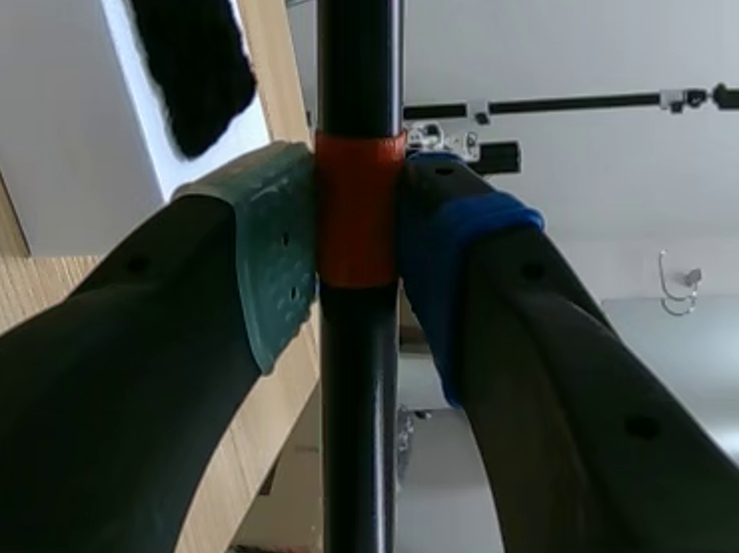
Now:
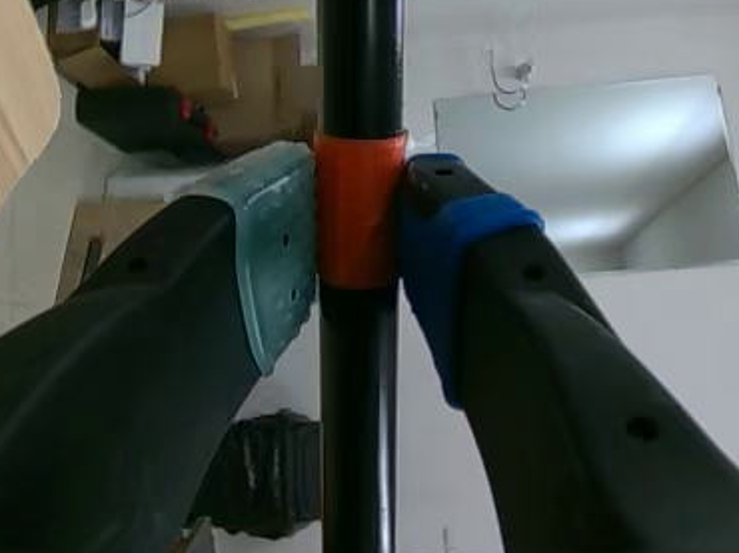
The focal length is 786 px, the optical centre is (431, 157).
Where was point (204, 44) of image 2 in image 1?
hidden
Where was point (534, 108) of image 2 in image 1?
[703, 315]
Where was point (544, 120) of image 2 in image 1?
[714, 327]
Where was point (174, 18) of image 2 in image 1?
hidden
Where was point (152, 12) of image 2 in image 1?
hidden
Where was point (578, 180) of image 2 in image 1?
out of view
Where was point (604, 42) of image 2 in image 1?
out of view
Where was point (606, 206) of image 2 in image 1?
out of view
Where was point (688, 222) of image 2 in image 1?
out of view
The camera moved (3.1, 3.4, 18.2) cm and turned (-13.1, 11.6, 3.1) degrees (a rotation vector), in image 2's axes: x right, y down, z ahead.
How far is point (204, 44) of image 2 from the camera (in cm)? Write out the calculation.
Match in image 1: hidden, so can't triangulate
Depth: about 218.2 cm
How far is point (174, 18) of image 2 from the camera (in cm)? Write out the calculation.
Match in image 1: hidden, so can't triangulate
Depth: about 216.8 cm
